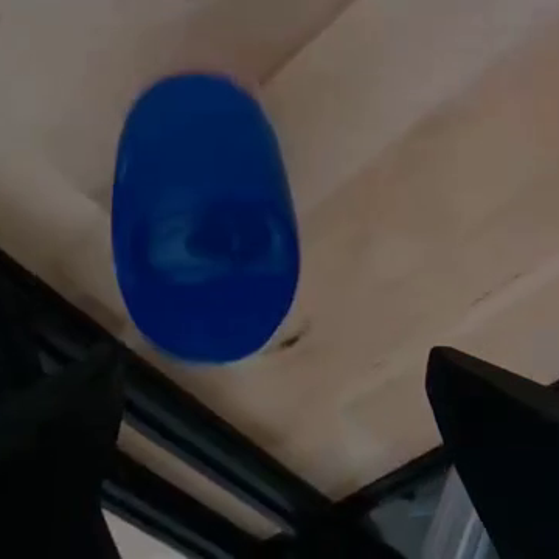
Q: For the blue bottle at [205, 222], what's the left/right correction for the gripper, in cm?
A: 1.6 centimetres to the left, approximately.
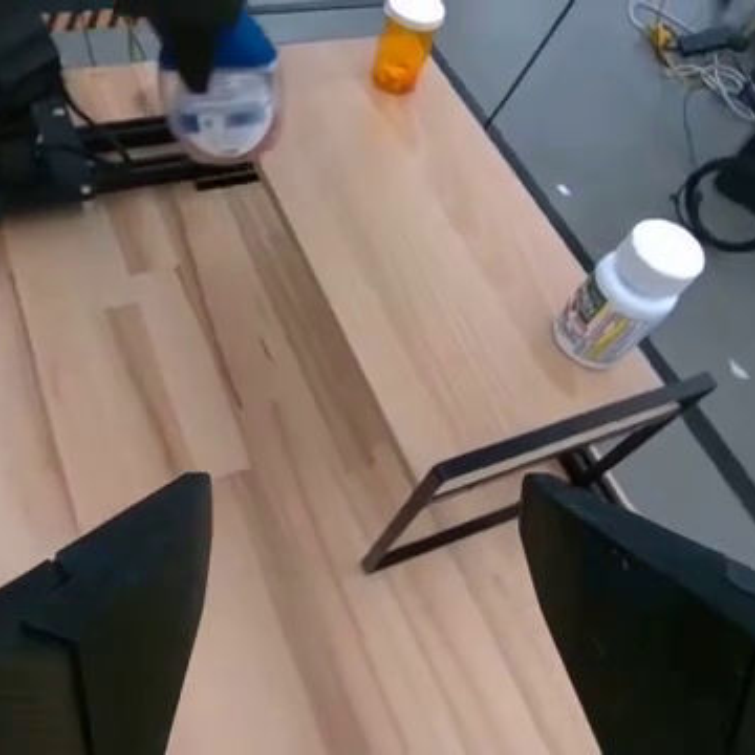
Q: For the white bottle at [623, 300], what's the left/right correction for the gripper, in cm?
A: 17.3 centimetres to the right, approximately.
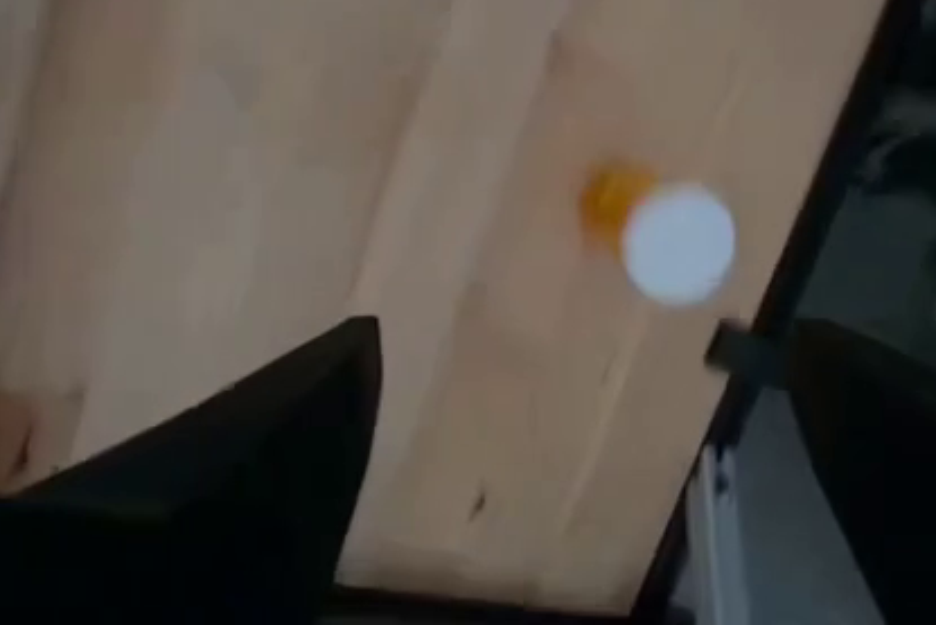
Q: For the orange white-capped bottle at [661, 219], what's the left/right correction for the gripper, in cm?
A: 3.9 centimetres to the right, approximately.
